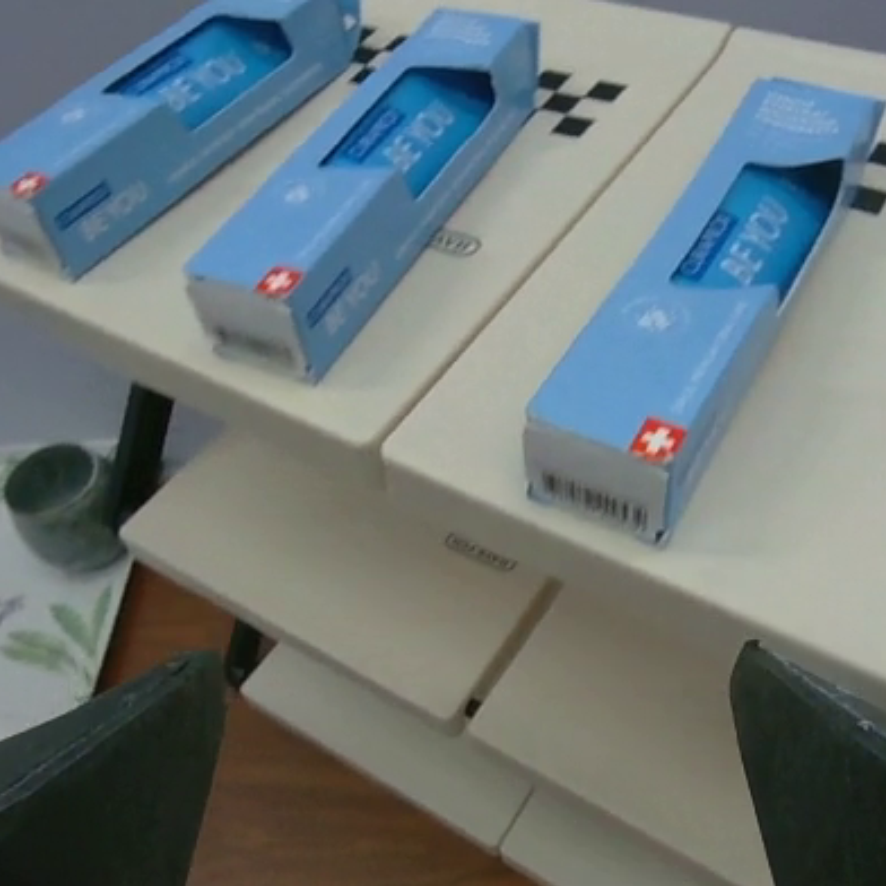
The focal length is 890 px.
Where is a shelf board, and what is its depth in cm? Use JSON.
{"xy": [432, 769], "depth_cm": 61.9}
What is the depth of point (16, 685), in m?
0.72
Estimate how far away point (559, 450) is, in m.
0.20
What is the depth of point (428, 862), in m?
0.61
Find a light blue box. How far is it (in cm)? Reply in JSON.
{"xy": [111, 157], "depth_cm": 29.2}
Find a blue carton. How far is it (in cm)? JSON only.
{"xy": [629, 417], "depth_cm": 19.7}
